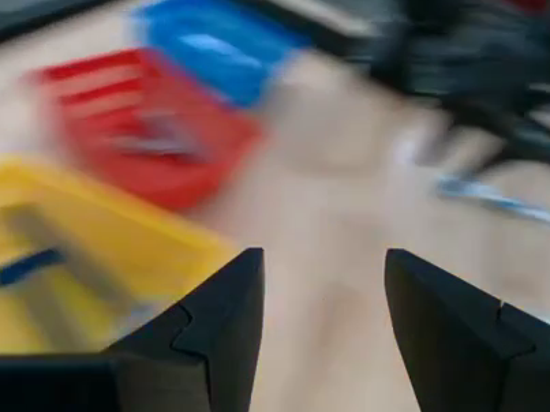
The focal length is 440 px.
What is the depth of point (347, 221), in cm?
40.6
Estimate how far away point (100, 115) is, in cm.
39.4
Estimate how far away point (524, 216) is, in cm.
50.3
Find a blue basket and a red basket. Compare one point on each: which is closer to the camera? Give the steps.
Blue basket: pixel (199, 15), depth: about 53.1 cm
Red basket: pixel (118, 83), depth: about 39.8 cm
Comparison: 39.8 < 53.1
Closer: red basket
